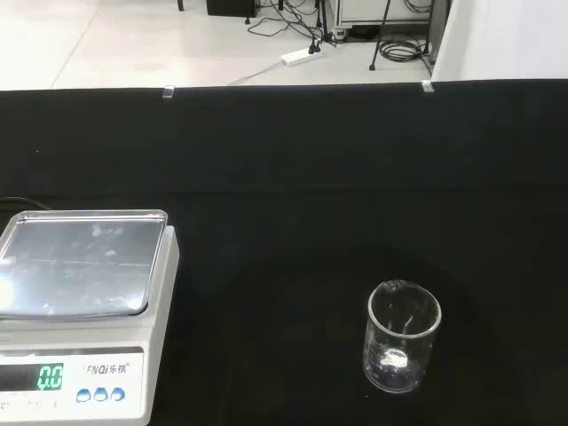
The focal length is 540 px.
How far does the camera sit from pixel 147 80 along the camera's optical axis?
2394 millimetres

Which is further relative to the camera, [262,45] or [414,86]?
[262,45]

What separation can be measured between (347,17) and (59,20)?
1.528 meters

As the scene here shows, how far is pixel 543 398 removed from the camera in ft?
1.795

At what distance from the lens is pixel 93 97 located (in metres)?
0.797

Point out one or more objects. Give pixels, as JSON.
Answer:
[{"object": "beaker", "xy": [402, 337]}]

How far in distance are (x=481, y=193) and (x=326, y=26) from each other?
2.095 meters

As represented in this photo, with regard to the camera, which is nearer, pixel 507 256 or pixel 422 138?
pixel 507 256

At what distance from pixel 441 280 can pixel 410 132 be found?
25.9cm

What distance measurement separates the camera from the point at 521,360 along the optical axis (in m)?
0.580

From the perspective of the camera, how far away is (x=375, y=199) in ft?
2.569

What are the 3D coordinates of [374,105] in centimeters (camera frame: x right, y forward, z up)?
(13.2, 81.8, 16.4)

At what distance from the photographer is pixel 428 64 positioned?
2456 millimetres

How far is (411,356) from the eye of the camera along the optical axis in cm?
51.7

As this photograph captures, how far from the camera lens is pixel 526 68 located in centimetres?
129.8

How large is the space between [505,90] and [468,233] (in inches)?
9.76

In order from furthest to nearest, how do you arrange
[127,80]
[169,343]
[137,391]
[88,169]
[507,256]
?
[127,80], [88,169], [507,256], [169,343], [137,391]

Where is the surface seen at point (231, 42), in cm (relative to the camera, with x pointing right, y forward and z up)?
(-27.5, 270.6, 85.5)
